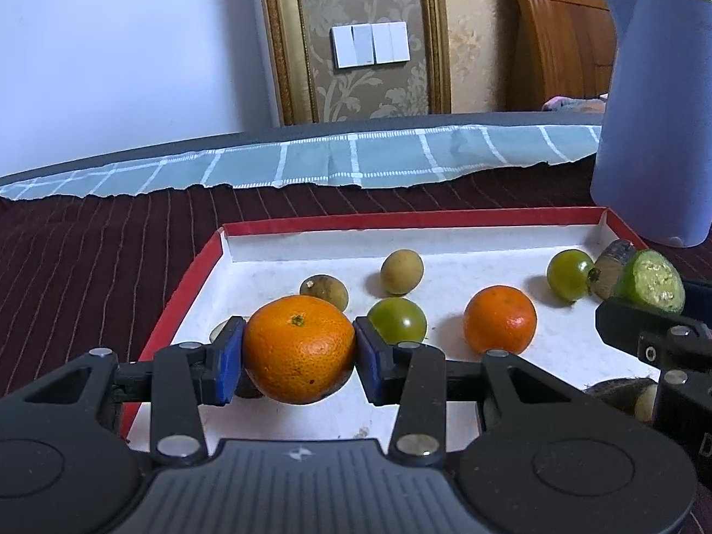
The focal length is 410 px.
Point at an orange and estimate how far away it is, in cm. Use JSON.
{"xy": [300, 348], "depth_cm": 12.7}
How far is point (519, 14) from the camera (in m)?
0.878
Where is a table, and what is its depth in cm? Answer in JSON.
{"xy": [30, 280], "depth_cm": 33.4}
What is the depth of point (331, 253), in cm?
30.4
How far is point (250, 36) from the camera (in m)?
0.816
